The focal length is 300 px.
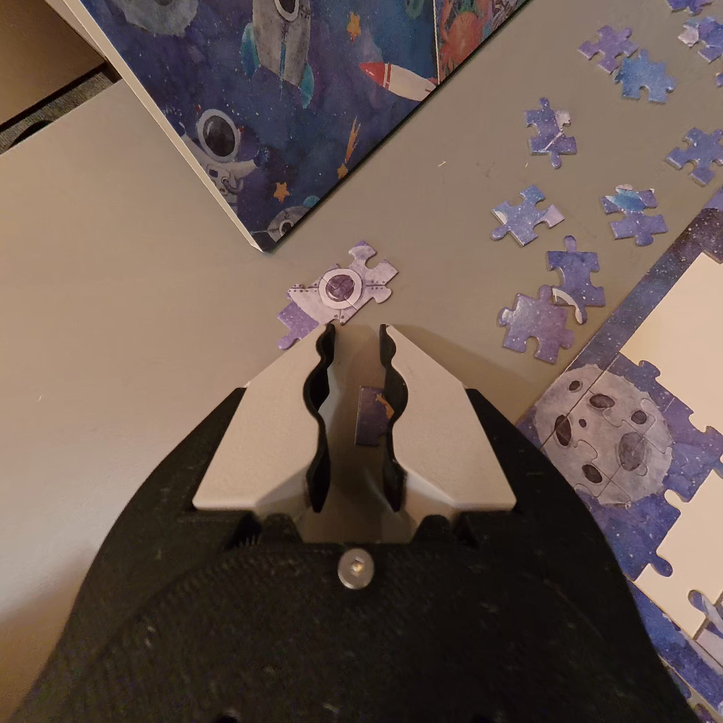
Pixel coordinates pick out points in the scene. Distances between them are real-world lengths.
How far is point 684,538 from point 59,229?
34.3cm

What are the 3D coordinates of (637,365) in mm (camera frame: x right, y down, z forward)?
(139, 2, 153)

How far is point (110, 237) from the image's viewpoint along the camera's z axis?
163mm

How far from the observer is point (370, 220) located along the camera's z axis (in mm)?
169

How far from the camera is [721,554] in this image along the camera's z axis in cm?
13.5

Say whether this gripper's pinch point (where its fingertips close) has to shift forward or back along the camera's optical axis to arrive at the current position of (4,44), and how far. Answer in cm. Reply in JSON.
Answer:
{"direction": "forward", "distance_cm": 3.6}

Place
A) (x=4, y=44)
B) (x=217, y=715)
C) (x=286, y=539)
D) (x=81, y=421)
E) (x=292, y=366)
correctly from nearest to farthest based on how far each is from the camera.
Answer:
(x=217, y=715), (x=286, y=539), (x=292, y=366), (x=81, y=421), (x=4, y=44)

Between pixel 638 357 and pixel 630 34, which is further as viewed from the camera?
pixel 630 34

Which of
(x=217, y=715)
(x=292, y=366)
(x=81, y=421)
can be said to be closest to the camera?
(x=217, y=715)

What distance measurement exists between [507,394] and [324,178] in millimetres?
146

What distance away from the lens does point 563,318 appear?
15.7 centimetres

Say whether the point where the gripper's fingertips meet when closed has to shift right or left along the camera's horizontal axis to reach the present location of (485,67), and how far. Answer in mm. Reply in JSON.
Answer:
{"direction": "right", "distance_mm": 79}

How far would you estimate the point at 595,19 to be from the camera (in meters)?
0.20

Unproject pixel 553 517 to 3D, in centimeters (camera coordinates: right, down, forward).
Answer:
(3.9, 3.2, 6.2)

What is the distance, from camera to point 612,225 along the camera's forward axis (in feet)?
0.56

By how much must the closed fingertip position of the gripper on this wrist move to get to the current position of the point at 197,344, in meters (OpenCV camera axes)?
(-0.082, 0.006, -0.001)

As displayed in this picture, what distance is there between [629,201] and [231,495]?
0.24m

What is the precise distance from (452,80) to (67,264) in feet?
0.81

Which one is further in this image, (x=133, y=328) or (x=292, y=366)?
(x=133, y=328)

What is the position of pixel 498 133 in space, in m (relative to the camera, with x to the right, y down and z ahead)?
(0.083, -0.137, 0.183)

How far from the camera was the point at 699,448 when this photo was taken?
145 mm

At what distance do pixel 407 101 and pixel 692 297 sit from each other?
19.0 cm

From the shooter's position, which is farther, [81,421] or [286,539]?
[81,421]

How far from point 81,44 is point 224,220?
0.524 feet

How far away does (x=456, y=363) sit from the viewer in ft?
0.50

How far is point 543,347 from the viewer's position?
6.06 inches

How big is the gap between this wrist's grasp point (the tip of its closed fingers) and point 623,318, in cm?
13.7
